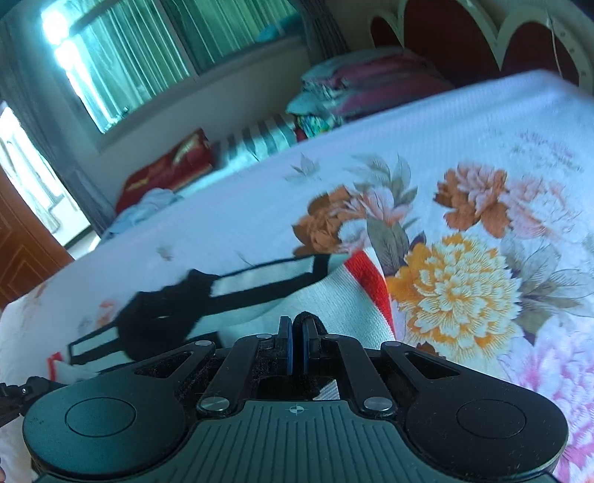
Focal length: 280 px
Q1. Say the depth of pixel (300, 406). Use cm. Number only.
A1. 5.7

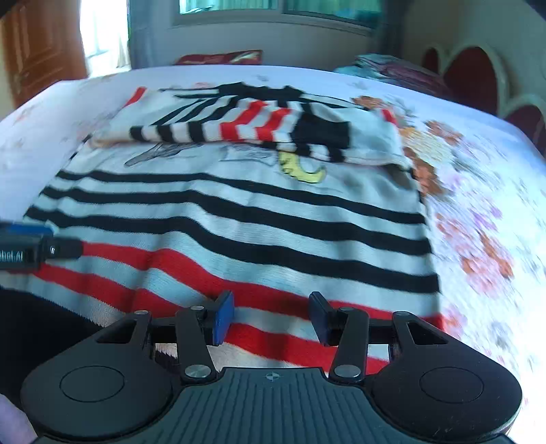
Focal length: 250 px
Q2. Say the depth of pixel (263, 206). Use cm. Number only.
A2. 22.3

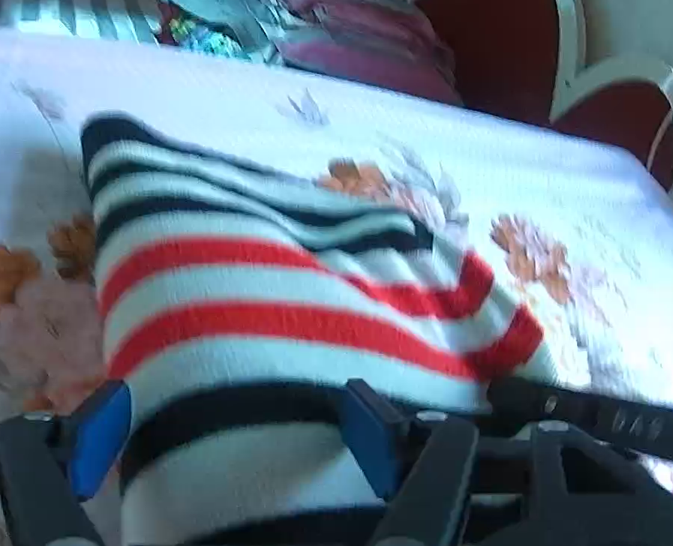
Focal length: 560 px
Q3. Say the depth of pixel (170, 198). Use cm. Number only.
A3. 22.5

